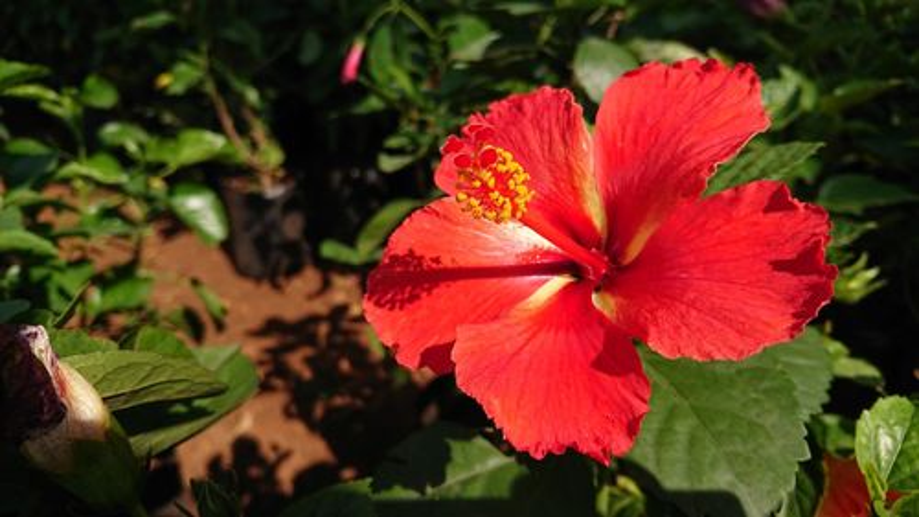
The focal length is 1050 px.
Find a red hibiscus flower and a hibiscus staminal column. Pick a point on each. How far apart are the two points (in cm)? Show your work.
Red hibiscus flower: at (596, 256), depth ≈ 29.7 cm
Hibiscus staminal column: at (508, 195), depth ≈ 28.3 cm
Gap in the image plane ≈ 3.0 cm
Depth gap = 29.7 - 28.3 = 1.4 cm
Straight-line distance = sqrt(gap in the image plane^2 + depth gap^2) = sqrt(3.0^2 + 1.4^2) = 3.3 cm
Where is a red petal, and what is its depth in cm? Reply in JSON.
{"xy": [728, 275], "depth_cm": 25.7}
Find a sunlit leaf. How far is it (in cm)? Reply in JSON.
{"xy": [728, 429], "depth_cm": 28.1}
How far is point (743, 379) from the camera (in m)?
0.287
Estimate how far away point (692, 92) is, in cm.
28.6
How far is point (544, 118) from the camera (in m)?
0.304
